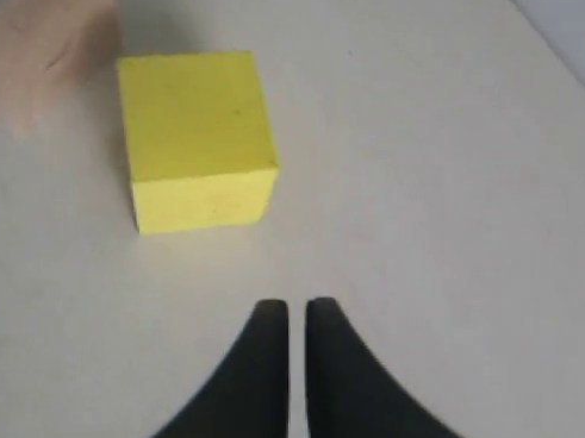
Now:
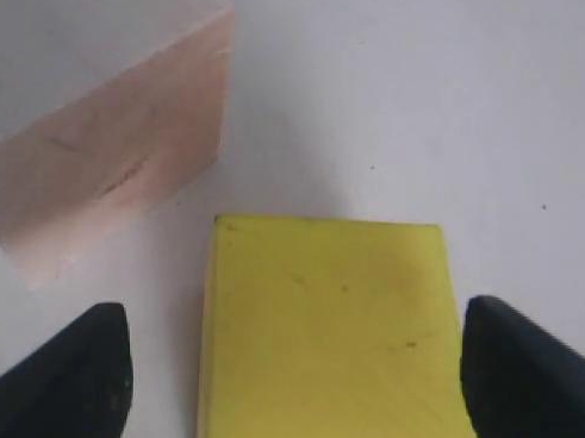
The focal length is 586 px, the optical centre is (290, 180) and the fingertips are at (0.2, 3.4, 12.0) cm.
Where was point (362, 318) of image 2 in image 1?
[206, 100]
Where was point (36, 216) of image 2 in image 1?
[9, 77]
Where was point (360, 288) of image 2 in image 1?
[204, 86]
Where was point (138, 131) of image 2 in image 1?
[61, 21]
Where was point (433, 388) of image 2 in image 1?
[248, 130]
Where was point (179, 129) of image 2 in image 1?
[87, 20]
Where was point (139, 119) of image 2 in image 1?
[59, 13]
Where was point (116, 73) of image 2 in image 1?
out of view
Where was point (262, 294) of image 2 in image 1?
[147, 91]
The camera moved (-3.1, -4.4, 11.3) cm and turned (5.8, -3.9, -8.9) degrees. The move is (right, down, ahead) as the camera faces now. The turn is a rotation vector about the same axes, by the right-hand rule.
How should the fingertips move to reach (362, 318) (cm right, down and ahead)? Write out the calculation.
Match in image 1: (206, 100)
Lens distortion: small
With the camera's turn undone = (206, 100) rotated by (-5.8, 3.9, 8.9) degrees = (255, 151)
Shift in y = 151 − 318 = -167 px
Pixels from centre = 151 − 180 = -29 px
Depth = (focal length × move down − pixels from centre × move ahead) / shift = (586 × (-4.4) − (-29) × 11.3) / (-167) = (-2578.4 − (-327.7)) / (-167) = -2250.7 / (-167) = 13.5 cm
Right of the camera = (x − centre x) × depth / focal length = (362 − 290) × 13.5 / 586 = 1.7 cm
Down from the camera = (y − centre y) × depth / focal length = (318 − 180) × 13.5 / 586 = 3.2 cm
From the fingertips = (right, down, depth) − fingertips = (1.7, 3.2, 13.5) − (0.2, 3.4, 12.0) = (1.5, -0.2, 1.5) cm
Between the fingers? maybe
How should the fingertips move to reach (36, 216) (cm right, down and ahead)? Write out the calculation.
Match in image 1: (9, 77)
Lens distortion: small
With the camera's turn undone = (9, 77) rotated by (-5.8, 3.9, 8.9) degrees = (74, 102)
Shift in y = 102 − 216 = -114 px
Pixels from centre = 102 − 180 = -78 px
Depth = (focal length × move down − pixels from centre × move ahead) / shift = (586 × (-4.4) − (-78) × 11.3) / (-114) = (-2578.4 − (-881.4)) / (-114) = -1697 / (-114) = 14.9 cm
Right of the camera = (x − centre x) × depth / focal length = (36 − 290) × 14.9 / 586 = -6.5 cm
Down from the camera = (y − centre y) × depth / focal length = (216 − 180) × 14.9 / 586 = 0.9 cm
From the fingertips = (right, down, depth) − fingertips = (-6.5, 0.9, 14.9) − (0.2, 3.4, 12.0) = (-6.7, -2.5, 2.9) cm
Between the fingers? no
